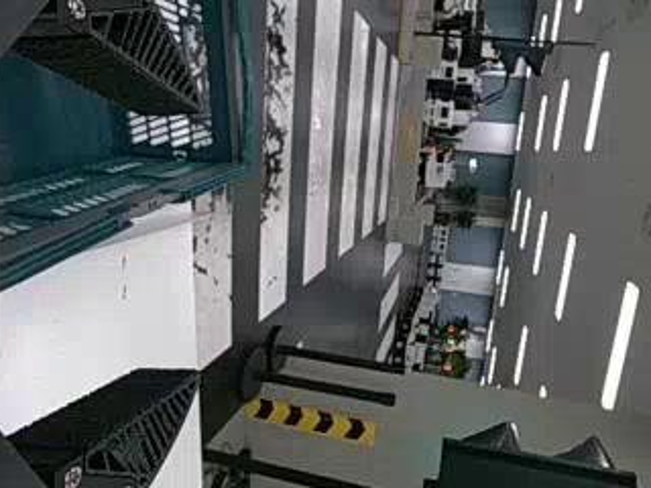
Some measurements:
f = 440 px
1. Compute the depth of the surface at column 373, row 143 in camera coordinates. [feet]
16.8ft
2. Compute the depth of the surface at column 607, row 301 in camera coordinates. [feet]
13.9ft
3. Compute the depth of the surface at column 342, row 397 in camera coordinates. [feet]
9.0ft
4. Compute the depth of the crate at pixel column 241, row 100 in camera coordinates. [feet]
1.5ft
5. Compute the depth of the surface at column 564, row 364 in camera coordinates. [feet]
17.7ft
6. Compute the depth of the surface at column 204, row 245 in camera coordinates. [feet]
6.9ft
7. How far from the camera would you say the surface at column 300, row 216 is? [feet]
10.4ft
